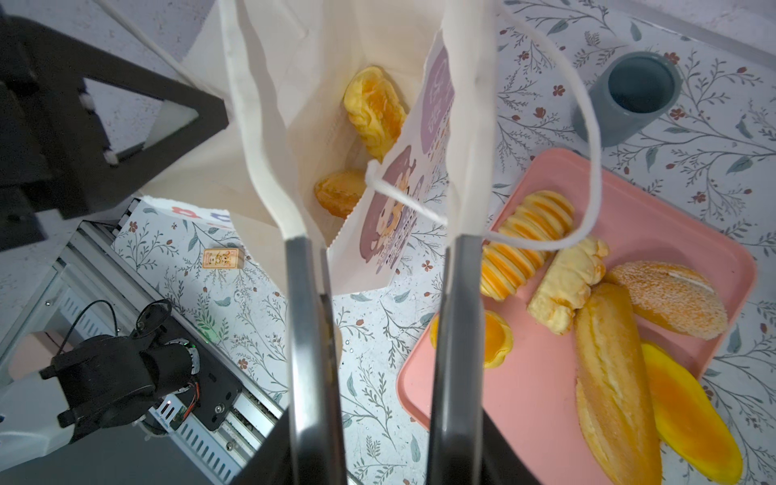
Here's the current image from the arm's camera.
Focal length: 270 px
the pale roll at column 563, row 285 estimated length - 10.4 centimeters
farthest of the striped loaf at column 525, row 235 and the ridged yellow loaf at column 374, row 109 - The striped loaf
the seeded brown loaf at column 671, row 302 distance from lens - 27.9 centimeters
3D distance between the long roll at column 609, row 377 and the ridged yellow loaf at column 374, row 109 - 34.7 centimeters
